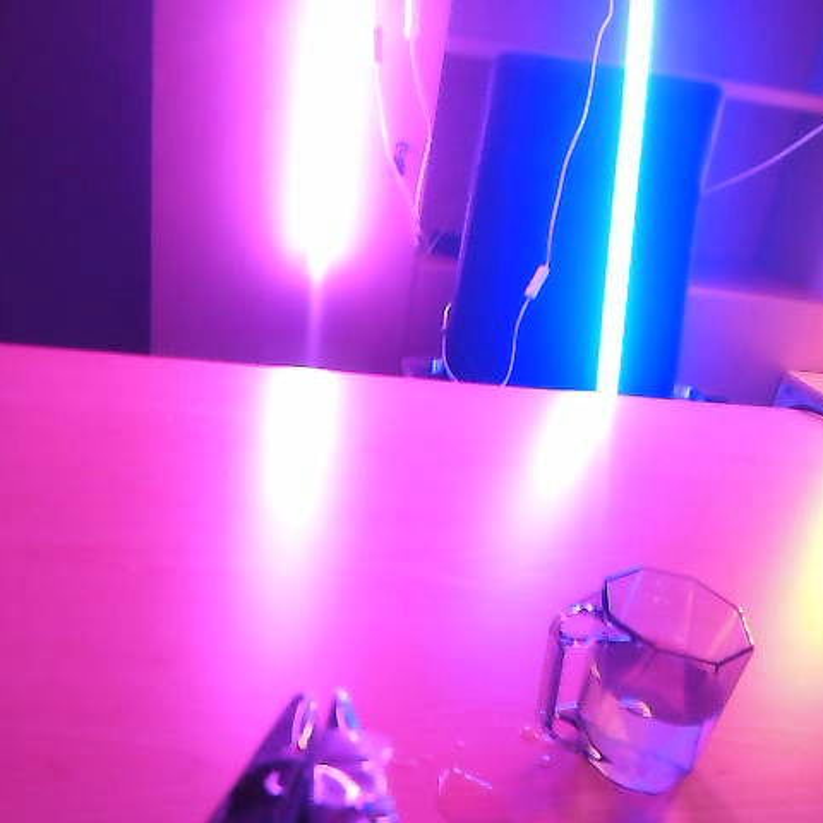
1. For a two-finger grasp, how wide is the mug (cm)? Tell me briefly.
I'd estimate 9.8 cm.
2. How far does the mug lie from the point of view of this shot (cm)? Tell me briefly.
Roughly 40.2 cm from the viewpoint.
